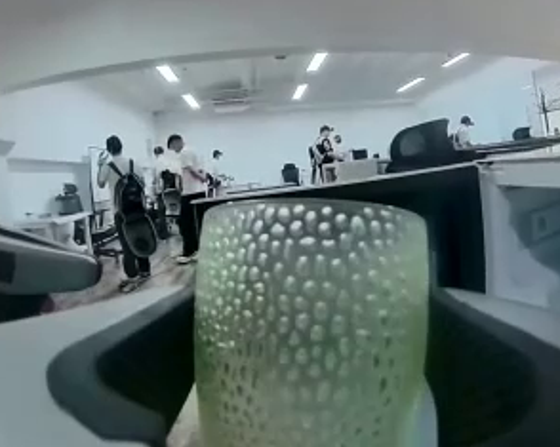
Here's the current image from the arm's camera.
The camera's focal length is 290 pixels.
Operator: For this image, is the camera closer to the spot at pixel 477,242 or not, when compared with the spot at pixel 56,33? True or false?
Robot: true
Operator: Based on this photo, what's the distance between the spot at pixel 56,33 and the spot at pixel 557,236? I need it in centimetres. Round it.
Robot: 354
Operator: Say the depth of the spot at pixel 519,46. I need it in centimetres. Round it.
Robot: 242
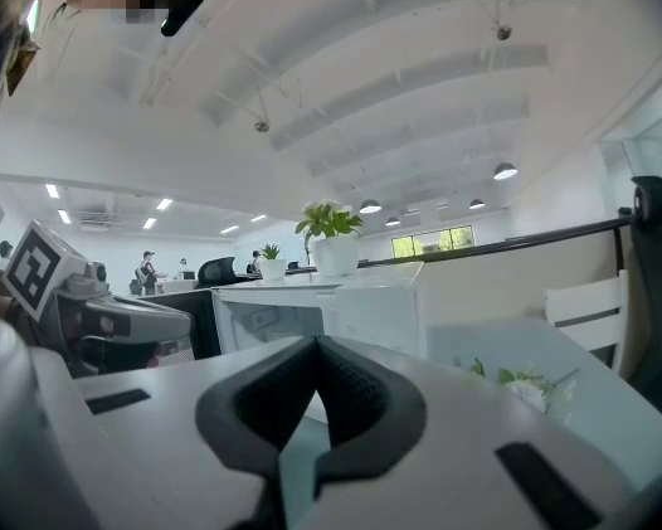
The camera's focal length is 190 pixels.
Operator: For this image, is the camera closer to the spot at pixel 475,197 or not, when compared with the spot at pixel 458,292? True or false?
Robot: false
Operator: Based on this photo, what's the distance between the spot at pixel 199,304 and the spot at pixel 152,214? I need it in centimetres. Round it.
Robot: 526
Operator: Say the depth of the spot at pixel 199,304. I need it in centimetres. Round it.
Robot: 37
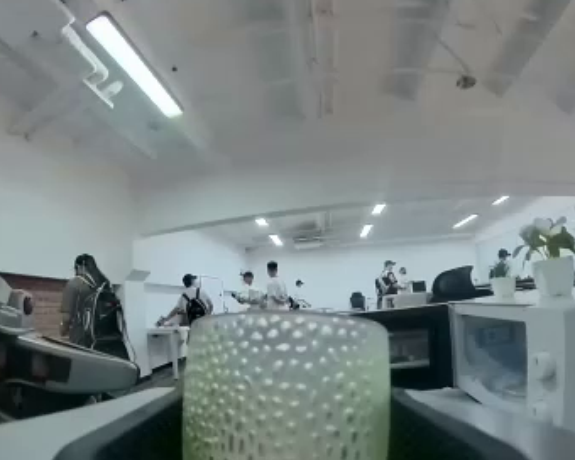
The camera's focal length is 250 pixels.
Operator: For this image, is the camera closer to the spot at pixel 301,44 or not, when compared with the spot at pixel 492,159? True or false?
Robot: true
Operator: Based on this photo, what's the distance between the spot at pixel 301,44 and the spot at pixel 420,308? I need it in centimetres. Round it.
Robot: 270
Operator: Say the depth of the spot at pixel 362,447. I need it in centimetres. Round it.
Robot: 6
